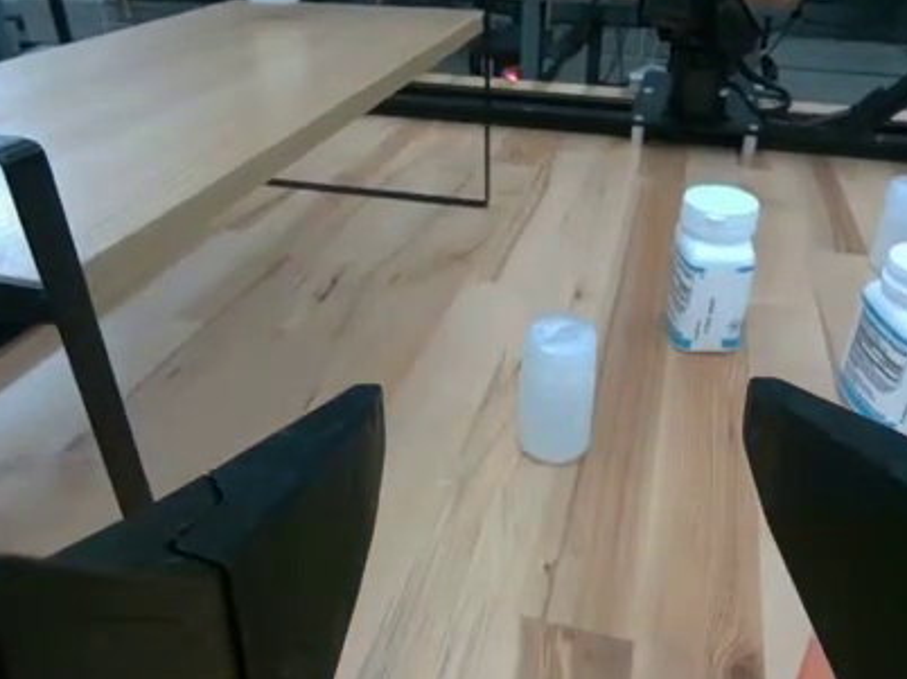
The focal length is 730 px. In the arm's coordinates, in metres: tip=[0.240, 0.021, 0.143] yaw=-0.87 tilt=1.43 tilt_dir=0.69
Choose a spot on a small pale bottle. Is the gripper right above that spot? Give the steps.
Small pale bottle: pixel (556, 391)
Spot straight below the gripper: below the picture
Error right in the picture ≈ 0.020 m
Error up in the picture ≈ 0.166 m
Picture right, in the arm's axes = (cos(yaw), sin(yaw)) = (cos(-0.87), sin(-0.87)) = (0.645, -0.764)
Picture up, in the arm's axes = (-sin(yaw), cos(yaw)) = (0.764, 0.645)
Move = error right · picture right + error up · picture up = 0.020 · (0.645, -0.764) + 0.166 · (0.764, 0.645) = (0.140, 0.092) m
Target = tip + move = (0.240, 0.021) + (0.140, 0.092) = (0.380, 0.113) m
Distance to move = √(0.140² + 0.092²) = 0.168 m
Lined up (within 0.02 m)? 0.168 ≥ 0.02, so no
